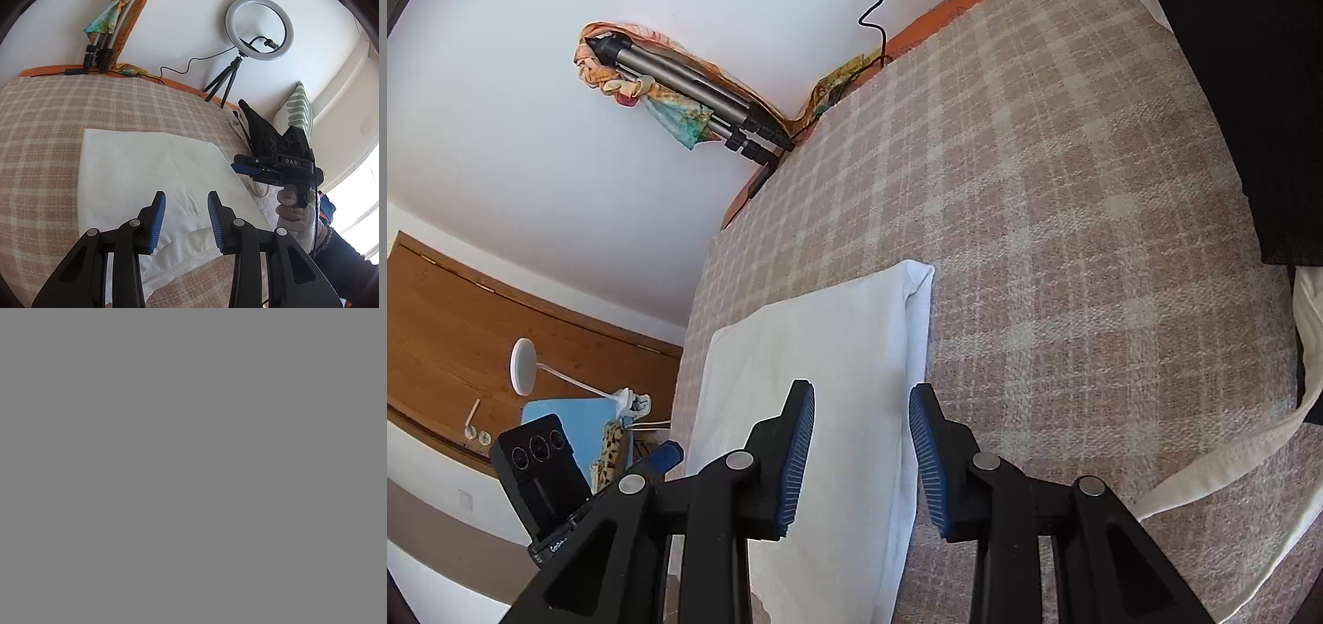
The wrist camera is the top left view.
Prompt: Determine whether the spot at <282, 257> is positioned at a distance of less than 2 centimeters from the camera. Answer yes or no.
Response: No

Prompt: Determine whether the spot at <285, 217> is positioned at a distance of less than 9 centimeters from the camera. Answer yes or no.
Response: No

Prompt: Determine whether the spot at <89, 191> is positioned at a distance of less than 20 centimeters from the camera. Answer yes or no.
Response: Yes

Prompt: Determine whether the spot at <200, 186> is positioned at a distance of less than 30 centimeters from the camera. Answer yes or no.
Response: Yes

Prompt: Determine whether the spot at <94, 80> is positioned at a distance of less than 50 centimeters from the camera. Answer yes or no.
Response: Yes

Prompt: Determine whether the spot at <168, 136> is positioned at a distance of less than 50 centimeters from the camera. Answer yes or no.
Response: Yes

